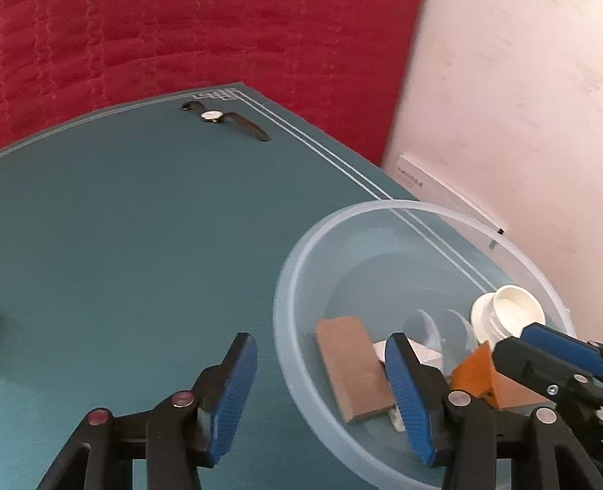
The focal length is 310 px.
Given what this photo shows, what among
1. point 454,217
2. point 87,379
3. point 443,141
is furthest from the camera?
point 443,141

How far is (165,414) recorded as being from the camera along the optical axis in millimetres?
67

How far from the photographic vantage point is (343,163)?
348 millimetres

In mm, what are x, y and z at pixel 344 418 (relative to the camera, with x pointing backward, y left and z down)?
(-137, -21, 88)

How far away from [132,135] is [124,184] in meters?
0.13

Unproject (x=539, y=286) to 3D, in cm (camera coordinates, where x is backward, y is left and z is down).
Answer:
(-19.8, -19.8, 3.3)

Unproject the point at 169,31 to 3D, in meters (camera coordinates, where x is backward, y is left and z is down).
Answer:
(-0.412, 0.243, -0.383)

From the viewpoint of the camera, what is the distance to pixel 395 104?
83.6 centimetres

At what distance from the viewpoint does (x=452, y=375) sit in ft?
0.52

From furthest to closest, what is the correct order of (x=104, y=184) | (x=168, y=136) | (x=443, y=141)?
(x=443, y=141) > (x=168, y=136) > (x=104, y=184)

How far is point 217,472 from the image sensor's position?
11.5 centimetres

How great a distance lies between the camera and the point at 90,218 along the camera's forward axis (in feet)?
0.76

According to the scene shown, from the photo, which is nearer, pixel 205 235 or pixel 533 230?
pixel 205 235

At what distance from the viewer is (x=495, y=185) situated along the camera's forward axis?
26.69 inches

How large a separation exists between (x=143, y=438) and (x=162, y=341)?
0.11m

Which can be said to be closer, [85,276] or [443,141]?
[85,276]

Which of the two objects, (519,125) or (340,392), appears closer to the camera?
(340,392)

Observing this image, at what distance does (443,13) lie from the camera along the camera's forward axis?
1.977 feet

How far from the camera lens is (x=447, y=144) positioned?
2.525 ft

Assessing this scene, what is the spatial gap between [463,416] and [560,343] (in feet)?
0.38

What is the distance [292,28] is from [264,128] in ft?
1.06

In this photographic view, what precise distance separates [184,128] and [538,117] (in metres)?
0.73

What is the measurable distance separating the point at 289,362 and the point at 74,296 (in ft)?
0.54
